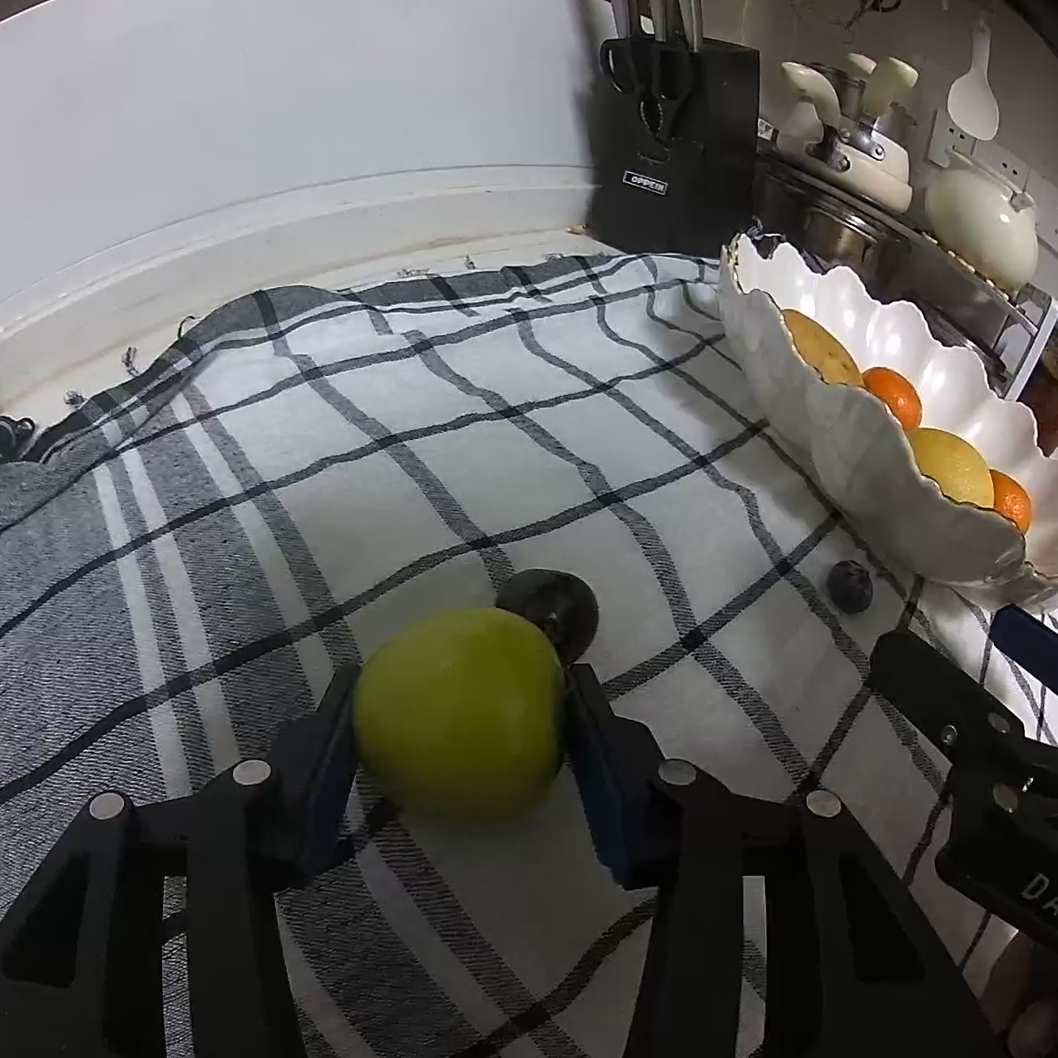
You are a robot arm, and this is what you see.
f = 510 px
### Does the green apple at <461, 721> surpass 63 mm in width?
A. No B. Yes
A

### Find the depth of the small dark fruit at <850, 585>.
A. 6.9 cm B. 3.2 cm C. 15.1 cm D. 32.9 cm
C

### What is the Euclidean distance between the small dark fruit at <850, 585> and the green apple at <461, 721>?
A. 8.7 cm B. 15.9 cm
B

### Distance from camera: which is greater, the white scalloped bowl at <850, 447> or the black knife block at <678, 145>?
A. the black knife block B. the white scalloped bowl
A

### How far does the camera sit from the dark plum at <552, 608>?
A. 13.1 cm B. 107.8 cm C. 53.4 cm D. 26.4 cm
A

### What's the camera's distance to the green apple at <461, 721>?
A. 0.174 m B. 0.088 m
B

